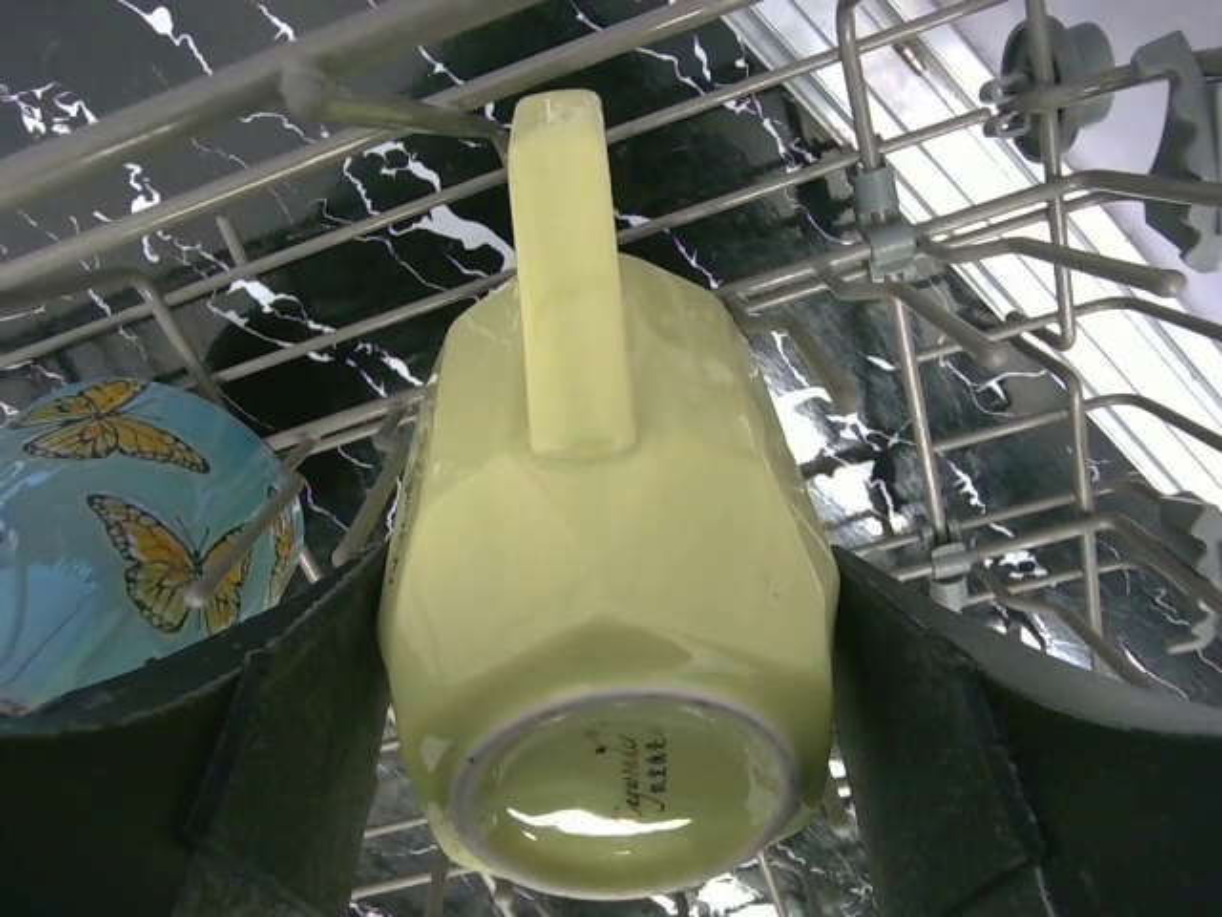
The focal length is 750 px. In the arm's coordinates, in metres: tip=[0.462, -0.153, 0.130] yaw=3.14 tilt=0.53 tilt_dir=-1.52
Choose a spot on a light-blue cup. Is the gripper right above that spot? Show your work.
Light-blue cup: pixel (134, 478)
Spot straight below the gripper: (609, 564)
Error right in the picture ~ -0.112 m
Error up in the picture ~ 0.009 m
Picture right, in the arm's axes = (cos(yaw), sin(yaw)) = (cos(3.14), sin(3.14)) = (-1.000, 0.002)
Picture up, in the arm's axes = (-sin(yaw), cos(yaw)) = (-0.002, -1.000)
Move = error right * picture right + error up * picture up = -0.112 * (-1.000, 0.002) + 0.009 * (-0.002, -1.000) = (0.112, -0.009) m
Target = tip + move = (0.462, -0.153) + (0.112, -0.009) = (0.574, -0.162) m
Distance to move = sqrt(0.112**2 + (-0.009)**2) = 0.112 m
Lined up (within 0.02 m)? 0.112 >= 0.02, so no
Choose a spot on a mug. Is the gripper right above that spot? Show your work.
Mug: pixel (613, 583)
Spot straight below the gripper: (609, 564)
Error right in the picture ~ 0.003 m
Error up in the picture ~ 0.022 m (measured in the arm's xy plane; from this camera angle, the point appears below the landing spot)
Picture right, in the arm's axes = (cos(yaw), sin(yaw)) = (cos(3.14), sin(3.14)) = (-1.000, 0.002)
Picture up, in the arm's axes = (-sin(yaw), cos(yaw)) = (-0.002, -1.000)
Move = error right * picture right + error up * picture up = 0.003 * (-1.000, 0.002) + 0.022 * (-0.002, -1.000) = (-0.003, -0.022) m
Target = tip + move = (0.462, -0.153) + (-0.003, -0.022) = (0.459, -0.175) m
Distance to move = sqrt((-0.003)**2 + (-0.022)**2) = 0.022 m
Lined up (within 0.02 m)? 0.022 >= 0.02, so no
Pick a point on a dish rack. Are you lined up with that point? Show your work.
Dish rack: pixel (867, 268)
Spot straight below the gripper: (609, 564)
Error right in the picture ~ 0.067 m
Error up in the picture ~ 0.051 m
Picture right, in the arm's axes = (cos(yaw), sin(yaw)) = (cos(3.14), sin(3.14)) = (-1.000, 0.002)
Picture up, in the arm's axes = (-sin(yaw), cos(yaw)) = (-0.002, -1.000)
Move = error right * picture right + error up * picture up = 0.067 * (-1.000, 0.002) + 0.051 * (-0.002, -1.000) = (-0.067, -0.051) m
Target = tip + move = (0.462, -0.153) + (-0.067, -0.051) = (0.395, -0.204) m
Distance to move = sqrt((-0.067)**2 + (-0.051)**2) = 0.084 m
Lined up (within 0.02 m)? 0.084 >= 0.02, so no
